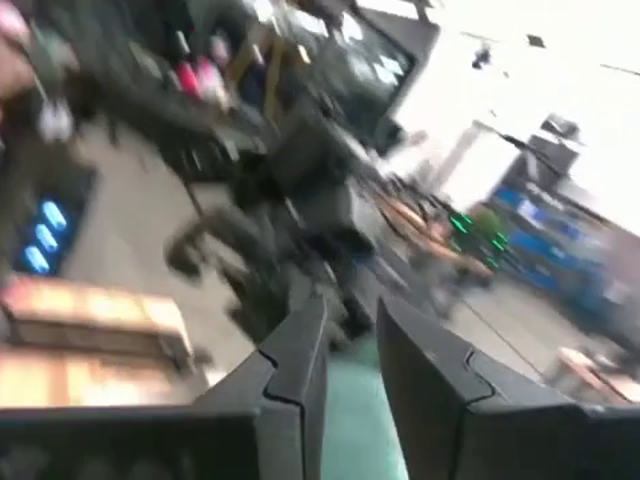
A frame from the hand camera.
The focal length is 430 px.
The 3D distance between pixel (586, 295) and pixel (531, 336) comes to 70.5 cm.
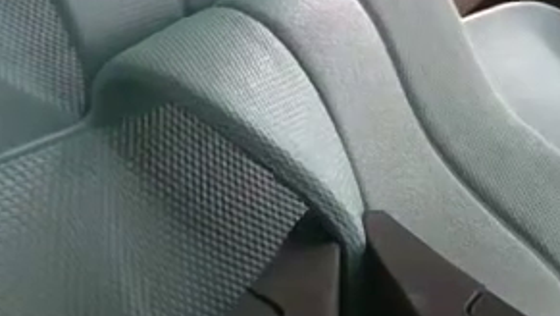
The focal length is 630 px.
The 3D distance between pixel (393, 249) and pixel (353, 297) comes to 1.1 cm.
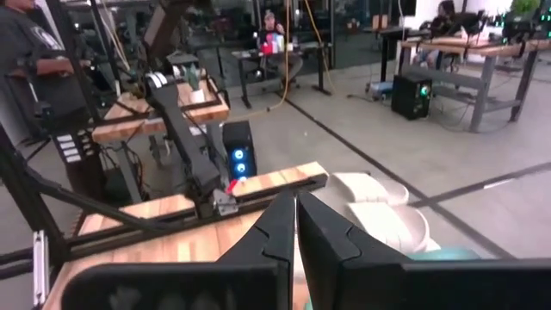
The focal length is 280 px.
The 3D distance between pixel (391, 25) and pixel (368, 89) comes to 97.9 cm.
